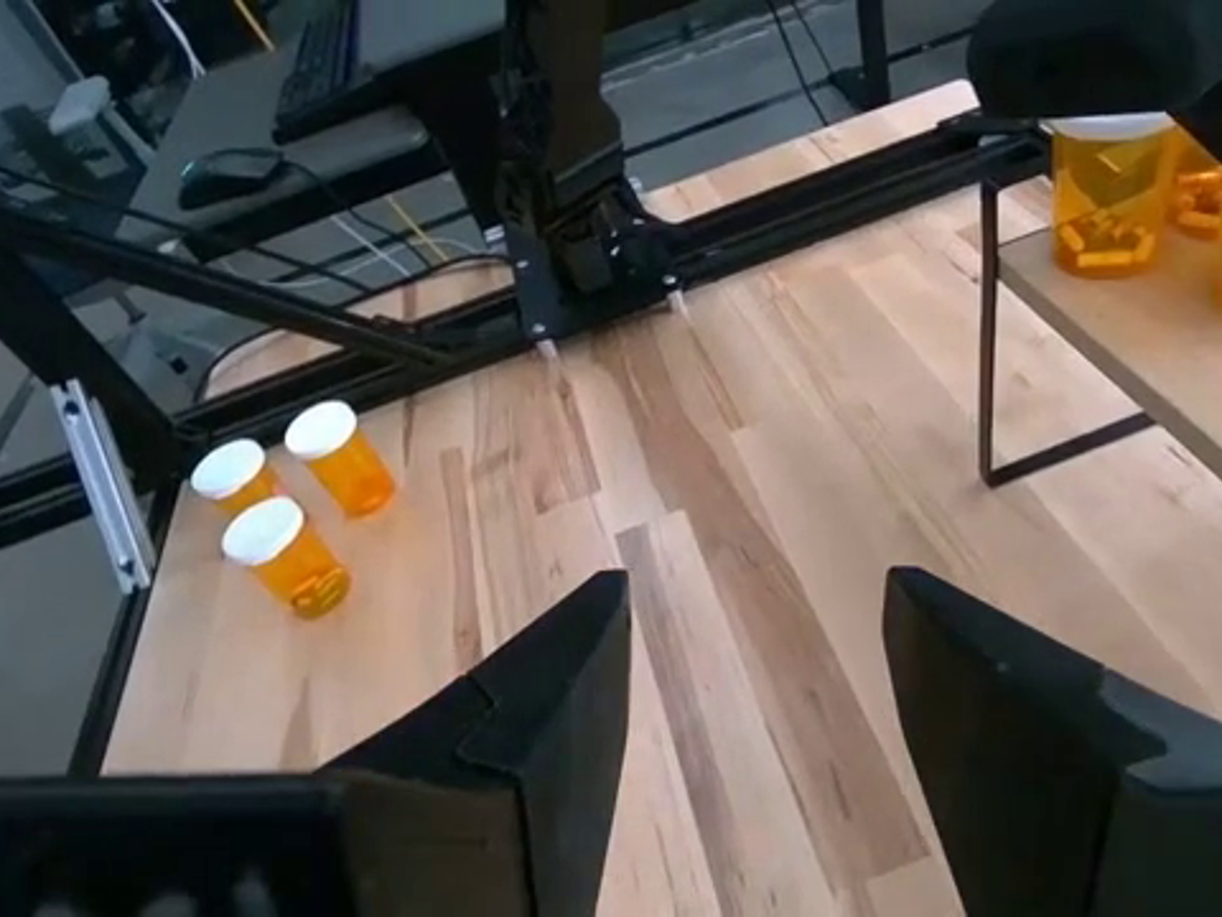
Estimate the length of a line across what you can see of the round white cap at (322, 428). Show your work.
Physical size ≈ 4.2 cm
Endpoints: (297, 454), (345, 405)
Size in the image = √((345 − 297)² + (454 − 405)²) = 69 px
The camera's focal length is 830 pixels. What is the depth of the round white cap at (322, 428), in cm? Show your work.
Depth = focal length × physical size / size in the image = 830 × 4.2 / 69 = 50.5 cm
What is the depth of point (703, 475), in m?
0.51
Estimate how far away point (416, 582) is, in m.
0.50
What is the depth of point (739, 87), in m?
2.97
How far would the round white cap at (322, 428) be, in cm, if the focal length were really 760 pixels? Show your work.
Depth = focal length × physical size / size in the image = 760 × 4.2 / 69 = 46.3 cm
